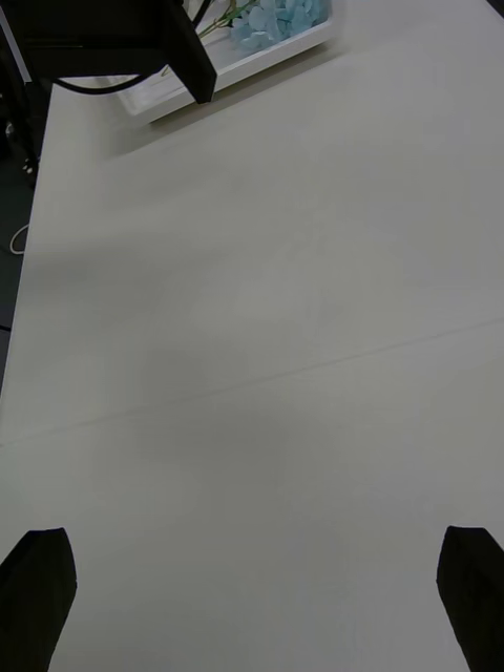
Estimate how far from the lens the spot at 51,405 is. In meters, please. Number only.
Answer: 0.454
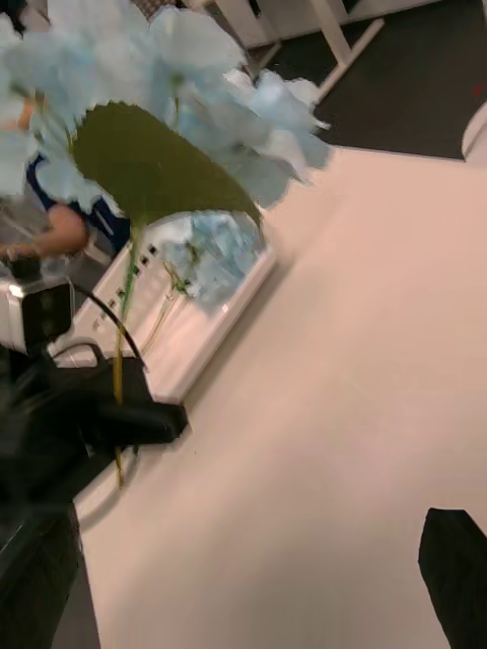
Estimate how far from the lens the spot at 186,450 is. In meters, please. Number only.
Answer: 0.537
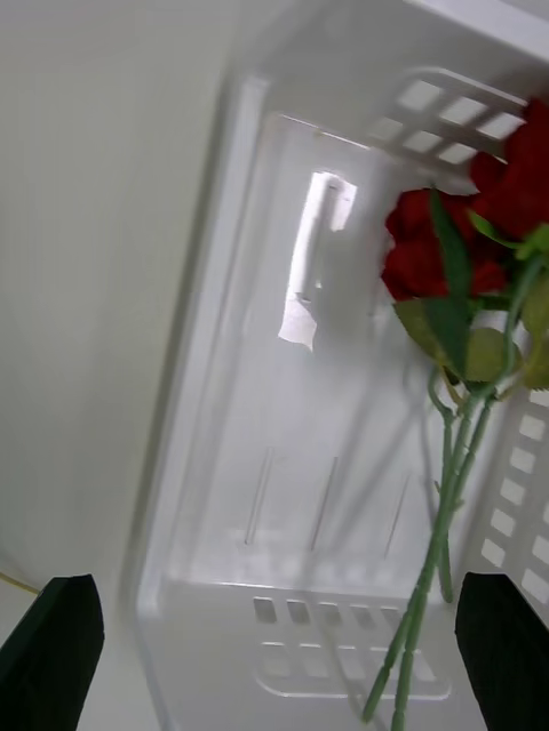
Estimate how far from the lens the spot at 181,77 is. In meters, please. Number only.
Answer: 0.264
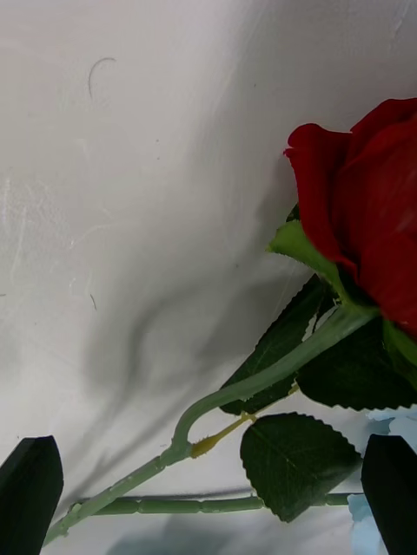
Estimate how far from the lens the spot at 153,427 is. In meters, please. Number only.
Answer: 0.143
